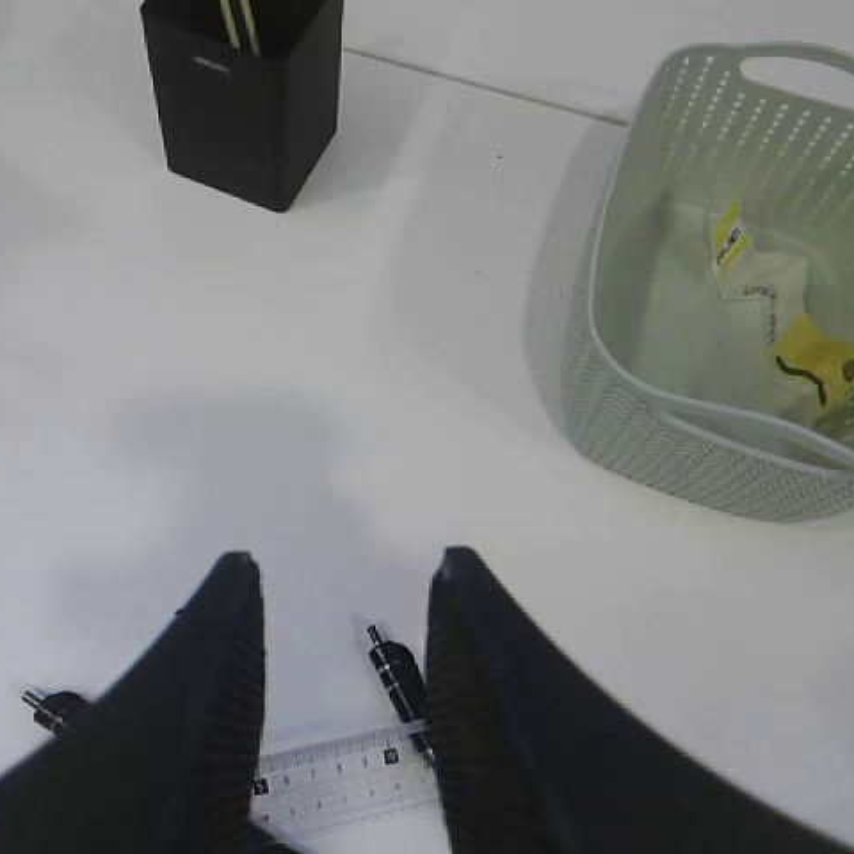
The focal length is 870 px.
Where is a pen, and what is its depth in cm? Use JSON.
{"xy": [399, 673], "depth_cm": 34.8}
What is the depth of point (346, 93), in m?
0.523
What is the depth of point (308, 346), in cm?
43.5
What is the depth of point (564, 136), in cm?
51.3
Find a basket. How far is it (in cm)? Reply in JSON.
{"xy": [579, 356], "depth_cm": 36.2}
